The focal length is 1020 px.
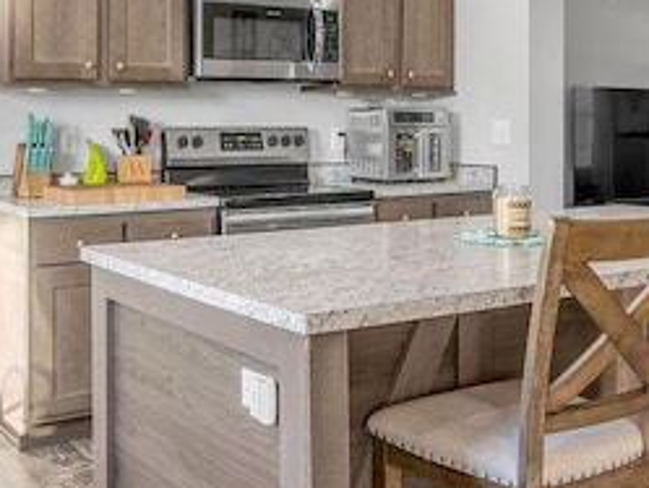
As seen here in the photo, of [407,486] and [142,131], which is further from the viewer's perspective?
[142,131]

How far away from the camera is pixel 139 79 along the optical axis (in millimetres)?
4384

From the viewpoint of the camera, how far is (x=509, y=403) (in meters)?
2.08

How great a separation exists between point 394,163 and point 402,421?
2988mm

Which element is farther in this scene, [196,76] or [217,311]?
[196,76]

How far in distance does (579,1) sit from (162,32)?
3.78 meters

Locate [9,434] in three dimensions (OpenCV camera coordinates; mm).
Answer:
(-1192, 714, 4041)

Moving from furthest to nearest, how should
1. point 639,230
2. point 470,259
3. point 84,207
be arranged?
point 84,207 → point 470,259 → point 639,230

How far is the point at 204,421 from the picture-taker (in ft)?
6.53

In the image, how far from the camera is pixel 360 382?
2.13 m

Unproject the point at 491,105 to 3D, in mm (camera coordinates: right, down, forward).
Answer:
(840, -694, 5028)

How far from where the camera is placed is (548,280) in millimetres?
1678

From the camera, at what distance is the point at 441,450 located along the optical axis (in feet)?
6.23

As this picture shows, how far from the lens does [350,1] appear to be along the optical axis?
4.88 meters

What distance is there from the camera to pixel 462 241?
2497 mm

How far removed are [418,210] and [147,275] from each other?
2.85 meters

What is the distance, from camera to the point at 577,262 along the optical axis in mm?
1663

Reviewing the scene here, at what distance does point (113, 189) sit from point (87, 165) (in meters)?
0.43

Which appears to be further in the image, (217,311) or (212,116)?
(212,116)

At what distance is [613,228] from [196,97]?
345cm

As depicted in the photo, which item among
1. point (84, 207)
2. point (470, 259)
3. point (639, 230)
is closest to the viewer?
point (639, 230)

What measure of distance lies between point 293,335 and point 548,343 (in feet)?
1.42

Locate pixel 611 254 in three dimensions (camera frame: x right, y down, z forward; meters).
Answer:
(0.49, 0.02, 1.70)
